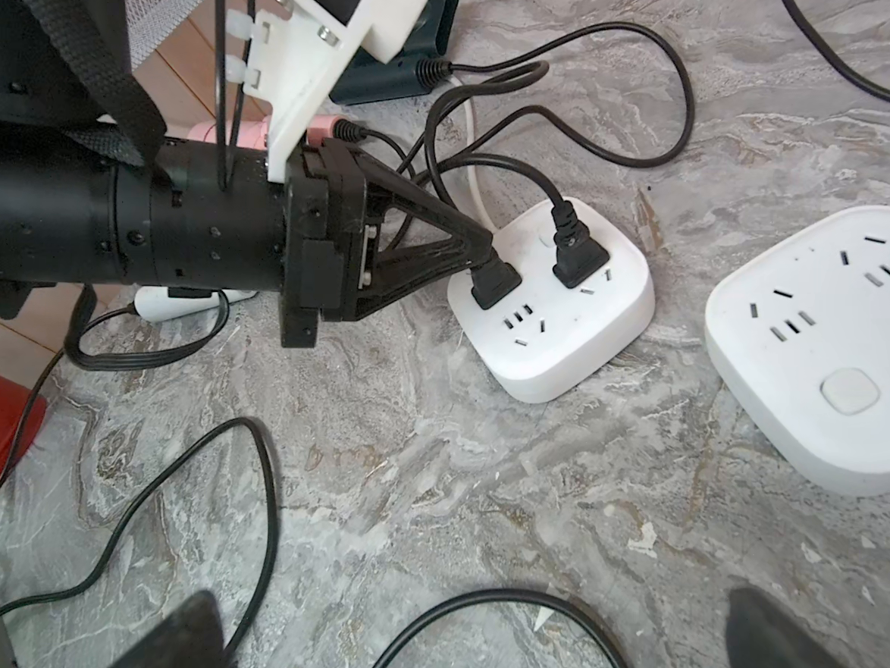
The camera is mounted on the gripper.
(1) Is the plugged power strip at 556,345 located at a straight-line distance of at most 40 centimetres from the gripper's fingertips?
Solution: Yes.
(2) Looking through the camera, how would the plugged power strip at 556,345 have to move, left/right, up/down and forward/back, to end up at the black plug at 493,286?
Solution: Left 3.1 centimetres, up 3.0 centimetres and forward 2.3 centimetres.
